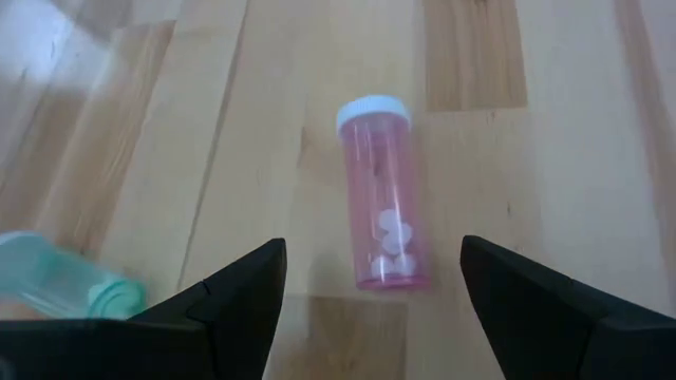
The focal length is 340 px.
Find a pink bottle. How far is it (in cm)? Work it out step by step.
Pixel: (393, 262)
Edges: (370, 95), (394, 287)
Apparent size = √((394 − 370)² + (287 − 95)²) = 193 px
Physical size ≈ 7.0 cm
Depth = focal length × physical size / apparent size = 340 × 7.0 / 193 = 12.3 cm
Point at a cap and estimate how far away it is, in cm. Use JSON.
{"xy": [374, 103], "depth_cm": 12.5}
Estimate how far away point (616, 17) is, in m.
0.132
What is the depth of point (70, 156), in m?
0.176
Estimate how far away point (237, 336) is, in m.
0.070
